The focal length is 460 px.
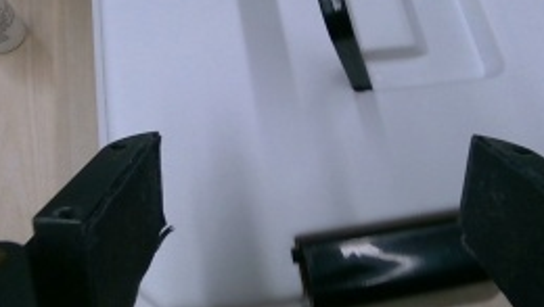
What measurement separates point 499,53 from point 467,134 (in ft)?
0.12

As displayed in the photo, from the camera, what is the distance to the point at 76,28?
312 mm

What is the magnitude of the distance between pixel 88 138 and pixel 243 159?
0.18 m

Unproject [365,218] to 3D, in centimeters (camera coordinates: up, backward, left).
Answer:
(-2.0, -14.3, -2.9)

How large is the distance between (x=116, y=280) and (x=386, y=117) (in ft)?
0.35

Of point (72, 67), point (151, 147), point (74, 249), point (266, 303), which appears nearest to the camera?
point (74, 249)

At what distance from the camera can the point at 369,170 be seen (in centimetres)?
14.8

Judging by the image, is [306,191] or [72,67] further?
[72,67]

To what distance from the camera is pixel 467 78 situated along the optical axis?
0.17 meters

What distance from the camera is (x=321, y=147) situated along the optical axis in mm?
148

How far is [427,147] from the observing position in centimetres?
15.3

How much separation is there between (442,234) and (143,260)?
0.10 m

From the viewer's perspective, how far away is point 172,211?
139 mm

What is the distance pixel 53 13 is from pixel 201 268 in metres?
0.26

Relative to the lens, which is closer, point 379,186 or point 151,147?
point 151,147

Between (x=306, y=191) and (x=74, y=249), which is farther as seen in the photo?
(x=306, y=191)

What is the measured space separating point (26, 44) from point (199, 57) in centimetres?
21.2

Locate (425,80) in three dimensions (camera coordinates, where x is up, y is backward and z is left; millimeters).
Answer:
(27, -166, -56)

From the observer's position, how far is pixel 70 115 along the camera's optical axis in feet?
0.96

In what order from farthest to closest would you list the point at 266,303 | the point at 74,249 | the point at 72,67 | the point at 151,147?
the point at 72,67
the point at 266,303
the point at 151,147
the point at 74,249

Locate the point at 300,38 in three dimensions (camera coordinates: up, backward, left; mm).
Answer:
(41, -160, -10)

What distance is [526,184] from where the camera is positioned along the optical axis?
0.259 feet

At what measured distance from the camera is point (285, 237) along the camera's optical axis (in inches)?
5.48
